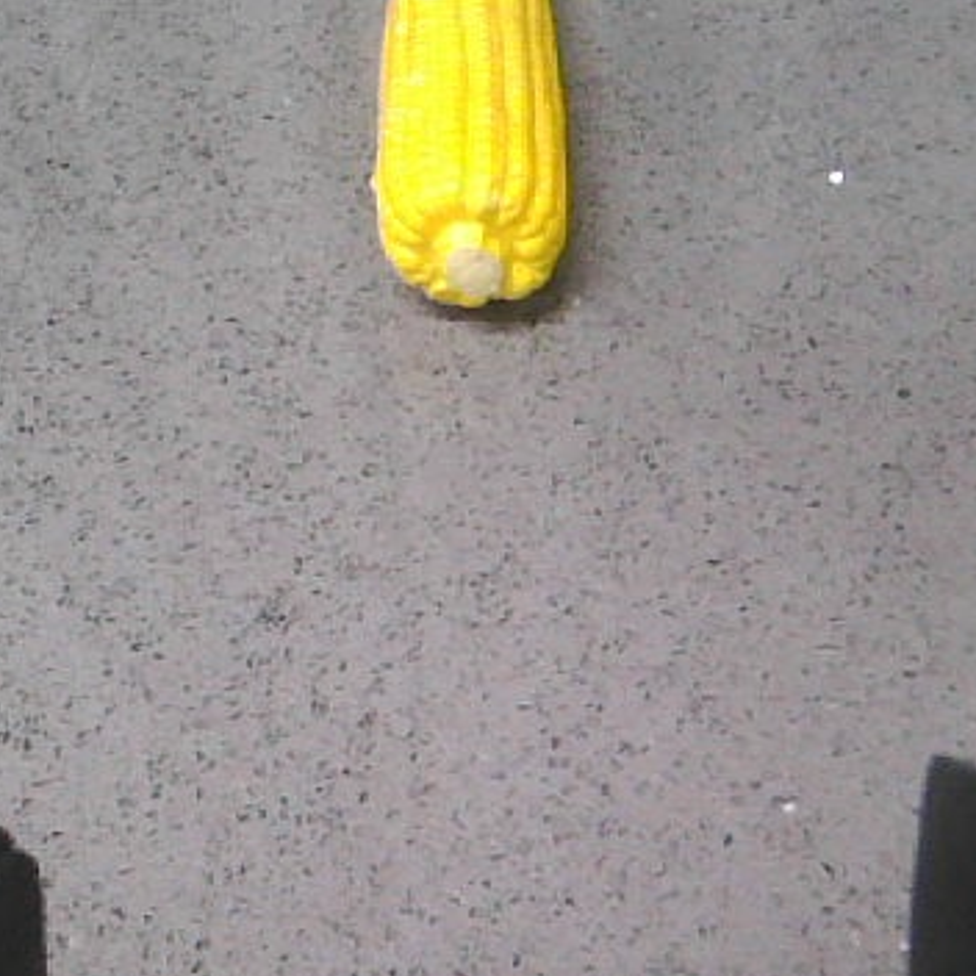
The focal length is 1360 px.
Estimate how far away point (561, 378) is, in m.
0.355
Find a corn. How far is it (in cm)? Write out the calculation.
Pixel: (472, 145)
Edge pixels: (381, 108), (564, 108)
Apparent size = 564 − 381 = 183 px
True size ≈ 4.8 cm
Distance = focal length × true size / apparent size = 1360 × 4.8 / 183 = 35.7 cm
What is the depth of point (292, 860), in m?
0.283
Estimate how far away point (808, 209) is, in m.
0.388
